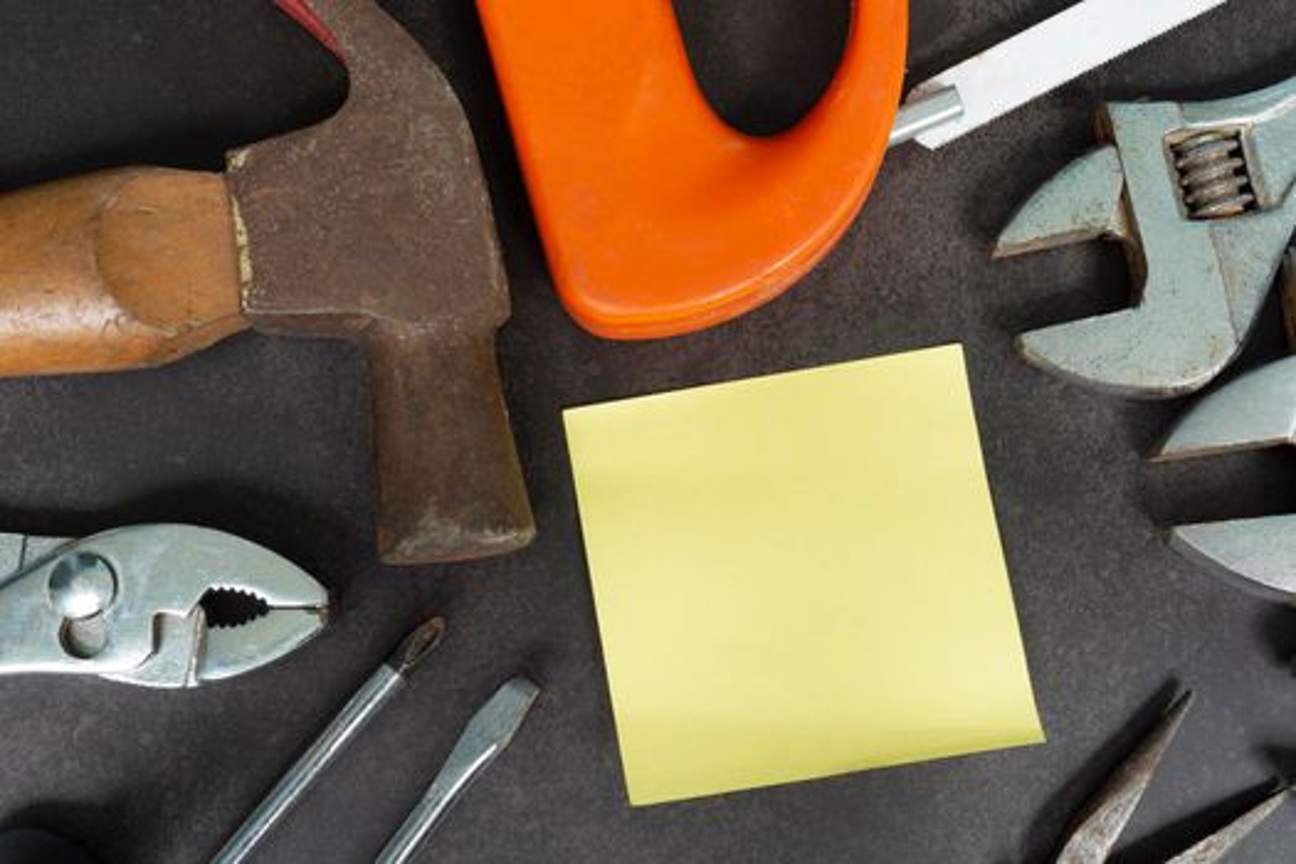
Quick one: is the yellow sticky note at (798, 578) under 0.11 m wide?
yes
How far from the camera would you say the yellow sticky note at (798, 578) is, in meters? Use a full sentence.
From the viewpoint of this photo, the yellow sticky note at (798, 578) is 0.338 m away.
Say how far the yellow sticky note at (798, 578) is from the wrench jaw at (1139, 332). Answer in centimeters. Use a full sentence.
Measured in 3D, the distance from the yellow sticky note at (798, 578) to the wrench jaw at (1139, 332) is 7.8 cm.
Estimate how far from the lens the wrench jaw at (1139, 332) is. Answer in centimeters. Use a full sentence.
From the viewpoint of this photo, the wrench jaw at (1139, 332) is 33.1 cm away.
